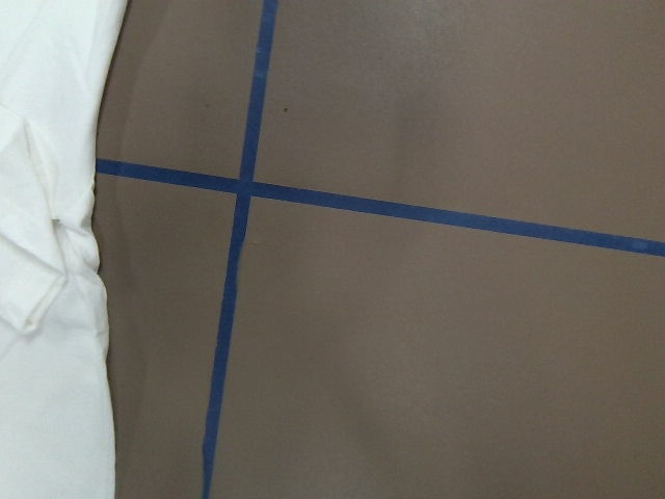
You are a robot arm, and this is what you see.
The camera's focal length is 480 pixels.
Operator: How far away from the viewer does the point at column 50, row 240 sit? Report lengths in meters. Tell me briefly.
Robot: Around 0.328 m.
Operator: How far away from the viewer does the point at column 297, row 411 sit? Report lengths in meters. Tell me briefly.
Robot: Depth: 0.348 m.
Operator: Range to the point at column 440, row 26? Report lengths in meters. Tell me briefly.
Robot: Depth: 0.329 m.
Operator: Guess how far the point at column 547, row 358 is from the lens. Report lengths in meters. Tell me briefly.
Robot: About 0.346 m.
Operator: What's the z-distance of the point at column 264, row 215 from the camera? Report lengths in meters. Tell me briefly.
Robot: The point at column 264, row 215 sits about 0.338 m away.
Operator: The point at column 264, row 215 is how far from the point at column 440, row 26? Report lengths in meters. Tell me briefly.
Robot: Roughly 0.177 m in a straight line.
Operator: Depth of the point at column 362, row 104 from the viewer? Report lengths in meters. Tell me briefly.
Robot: 0.333 m.
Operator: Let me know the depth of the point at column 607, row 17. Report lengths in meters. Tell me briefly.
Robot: 0.328 m.
